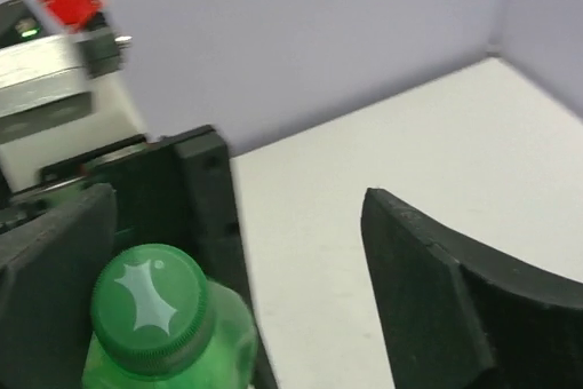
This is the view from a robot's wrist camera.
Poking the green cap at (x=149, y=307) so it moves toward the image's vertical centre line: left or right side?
left
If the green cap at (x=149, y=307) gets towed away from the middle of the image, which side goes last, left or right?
right
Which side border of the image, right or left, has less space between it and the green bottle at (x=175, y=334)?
left
